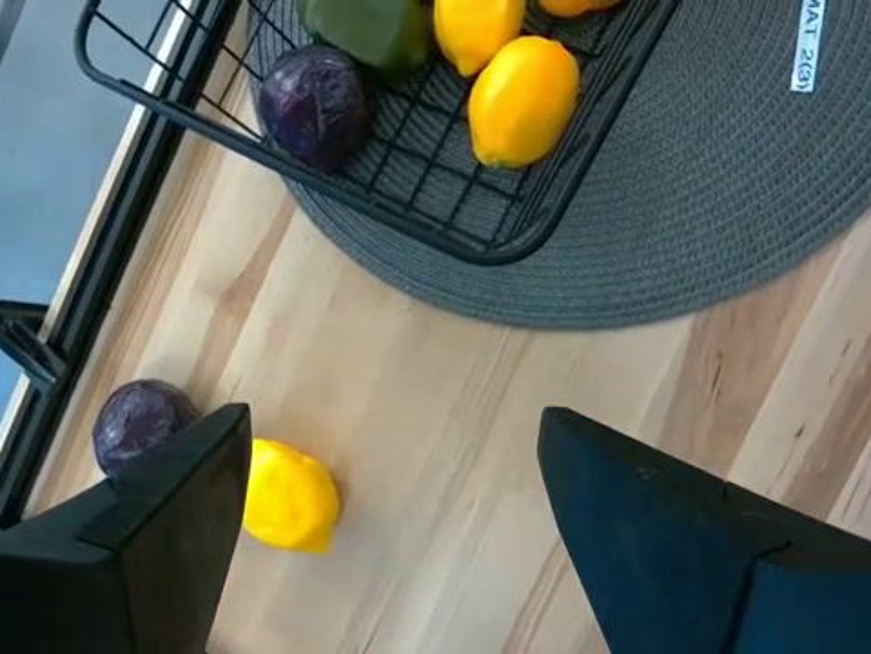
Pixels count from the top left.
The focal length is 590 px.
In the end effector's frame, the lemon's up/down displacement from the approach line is 13 cm down.
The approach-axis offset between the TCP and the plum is 19 cm.
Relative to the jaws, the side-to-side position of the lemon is 5 cm to the left.
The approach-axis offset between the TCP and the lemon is 16 cm.
